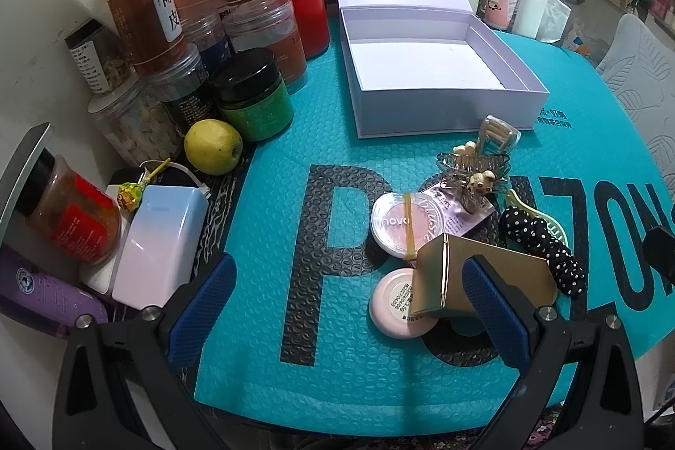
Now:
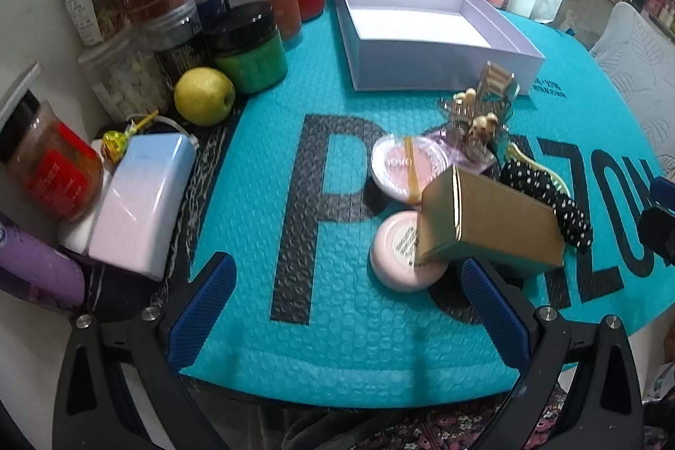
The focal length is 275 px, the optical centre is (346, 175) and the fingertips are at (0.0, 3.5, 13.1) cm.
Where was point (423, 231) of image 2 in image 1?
[417, 288]
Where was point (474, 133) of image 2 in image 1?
[471, 188]
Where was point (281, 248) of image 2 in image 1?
[289, 299]
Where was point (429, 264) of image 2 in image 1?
[421, 318]
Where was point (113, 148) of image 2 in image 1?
[129, 199]
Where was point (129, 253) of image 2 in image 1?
[151, 296]
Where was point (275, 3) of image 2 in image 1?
[278, 48]
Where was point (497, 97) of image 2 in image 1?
[496, 150]
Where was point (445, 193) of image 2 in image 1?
[435, 260]
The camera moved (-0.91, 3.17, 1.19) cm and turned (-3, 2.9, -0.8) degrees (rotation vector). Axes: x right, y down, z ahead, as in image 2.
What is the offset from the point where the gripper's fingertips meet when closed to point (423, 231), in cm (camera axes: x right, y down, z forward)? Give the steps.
In image 1: (417, 288)
Lens distortion: too large to triangulate
Estimated depth ≈ 14.8 cm
Right of the camera ≈ 4.3 cm
Down from the camera ≈ 3.1 cm
From the fingertips = (right, down, depth) - fingertips = (4.3, 3.1, 14.8) - (0.0, 3.5, 13.1) = (4.3, -0.4, 1.7) cm
Is that point where the fingertips would close? no
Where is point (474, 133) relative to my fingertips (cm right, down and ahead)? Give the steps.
In image 1: (471, 188)
Lens distortion: too large to triangulate
Estimated depth ≈ 18.1 cm
Right of the camera ≈ 9.2 cm
Down from the camera ≈ -3.0 cm
From the fingertips = (right, down, depth) - fingertips = (9.2, -3.0, 18.1) - (0.0, 3.5, 13.1) = (9.2, -6.5, 5.0) cm
Is that point where the fingertips would close? no
